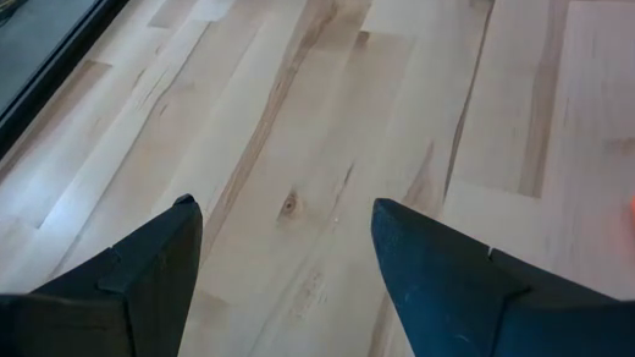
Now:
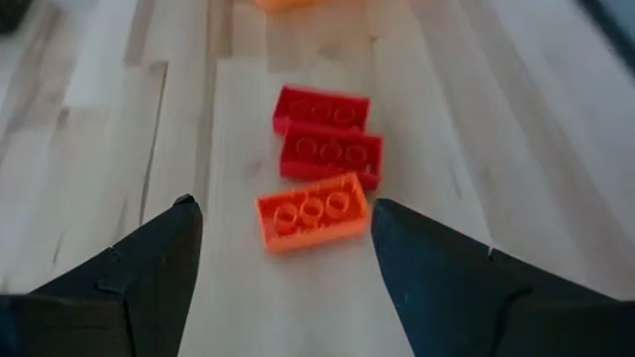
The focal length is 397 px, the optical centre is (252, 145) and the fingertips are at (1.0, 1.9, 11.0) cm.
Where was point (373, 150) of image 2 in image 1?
out of view
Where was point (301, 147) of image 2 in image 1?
out of view
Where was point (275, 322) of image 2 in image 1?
out of view
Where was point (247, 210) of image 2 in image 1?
[612, 190]
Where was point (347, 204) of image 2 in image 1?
out of view
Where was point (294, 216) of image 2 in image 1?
out of view
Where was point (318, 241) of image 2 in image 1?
out of view
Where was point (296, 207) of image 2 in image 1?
out of view
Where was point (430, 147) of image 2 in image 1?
out of view
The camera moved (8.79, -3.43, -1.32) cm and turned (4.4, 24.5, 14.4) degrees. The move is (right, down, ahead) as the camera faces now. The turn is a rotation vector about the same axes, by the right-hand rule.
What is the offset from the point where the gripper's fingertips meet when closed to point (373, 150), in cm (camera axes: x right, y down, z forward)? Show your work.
Match in image 1: out of view, so can't triangulate
Depth by eye ≈ 26.0 cm
Right of the camera = (x − centre x) × depth ÷ focal length = (373 − 252) × 26.0 ÷ 397 = 7.9 cm
Down from the camera = (y − centre y) × depth ÷ focal length = (150 − 145) × 26.0 ÷ 397 = 0.3 cm
Offset = (right, down, depth) − fingertips = (7.9, 0.3, 26.0) − (1.0, 1.9, 11.0) = (6.9, -1.6, 15.0) cm
If I closed now, would that point be between the fingertips? no
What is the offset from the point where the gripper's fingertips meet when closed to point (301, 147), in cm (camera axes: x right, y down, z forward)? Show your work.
Match in image 1: out of view, so can't triangulate
Depth by eye ≈ 26.3 cm
Right of the camera = (x − centre x) × depth ÷ focal length = (301 − 252) × 26.3 ÷ 397 = 3.2 cm
Down from the camera = (y − centre y) × depth ÷ focal length = (147 − 145) × 26.3 ÷ 397 = 0.1 cm
Offset = (right, down, depth) − fingertips = (3.2, 0.1, 26.3) − (1.0, 1.9, 11.0) = (2.2, -1.8, 15.3) cm
If I closed now, would that point be between the fingertips? no
